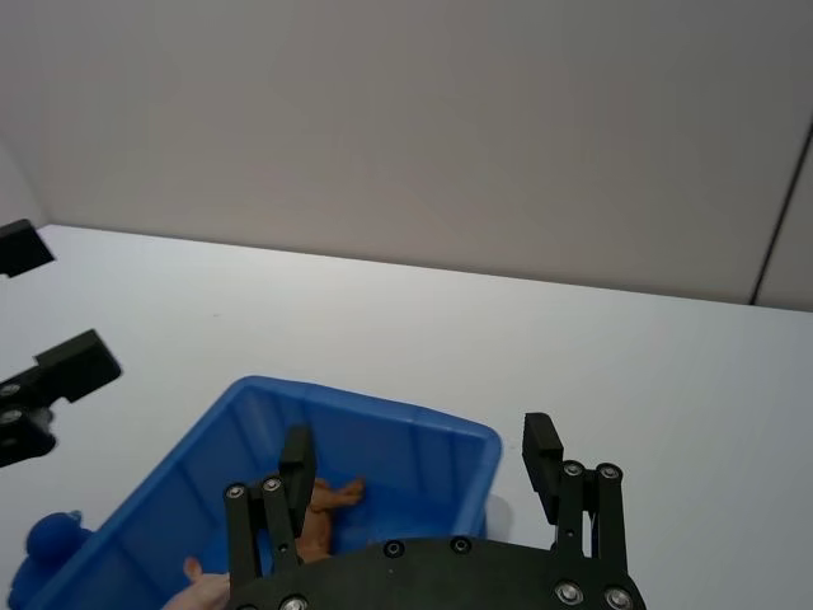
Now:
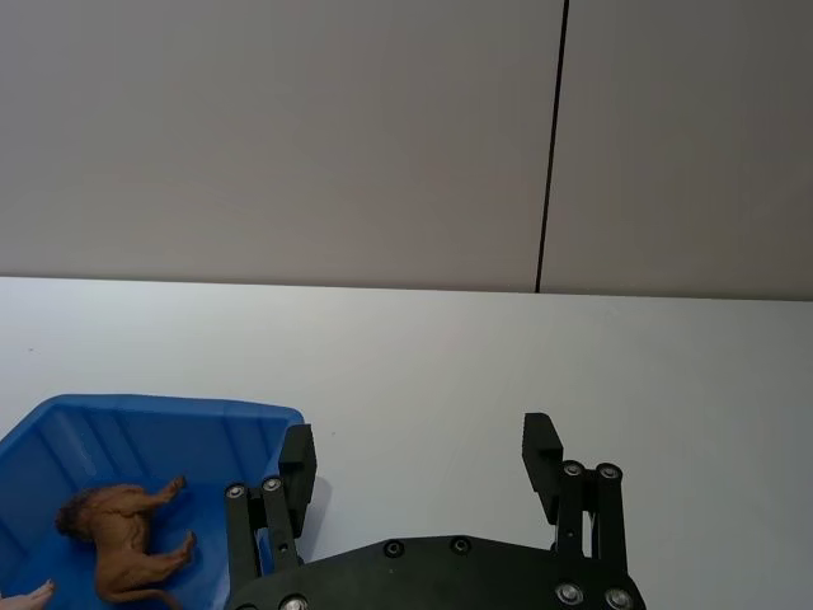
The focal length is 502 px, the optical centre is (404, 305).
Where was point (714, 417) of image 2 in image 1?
out of view
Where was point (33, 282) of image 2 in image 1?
[216, 250]
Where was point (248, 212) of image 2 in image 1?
[424, 194]
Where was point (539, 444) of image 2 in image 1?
on the gripper
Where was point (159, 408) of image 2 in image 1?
[347, 405]
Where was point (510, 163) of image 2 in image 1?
[748, 149]
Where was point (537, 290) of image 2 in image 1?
[753, 302]
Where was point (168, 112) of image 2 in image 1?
[355, 87]
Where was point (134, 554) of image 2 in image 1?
[319, 553]
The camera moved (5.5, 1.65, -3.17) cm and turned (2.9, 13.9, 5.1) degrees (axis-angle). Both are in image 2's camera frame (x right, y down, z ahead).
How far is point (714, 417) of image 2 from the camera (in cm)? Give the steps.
Same point in image 1: out of view, so can't triangulate
Estimated depth ≈ 38.3 cm
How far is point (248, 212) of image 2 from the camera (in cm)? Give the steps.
Same point in image 1: (424, 194)
Lens distortion: small
Without the rotation = (424, 194) rotated by (-2.9, -13.9, -5.1) degrees = (292, 222)
Disparity in x = 292 - 248 = 44 px
Pixels from centre = 292 - 404 = -112 px
Depth = (focal length · move right - pixels from centre · move ahead) / disparity = (502 · 5.5 - (-112) · (-3.17)) / 44 = (2761 - 355.04) / 44 = 2405.96 / 44 = 54.7 cm
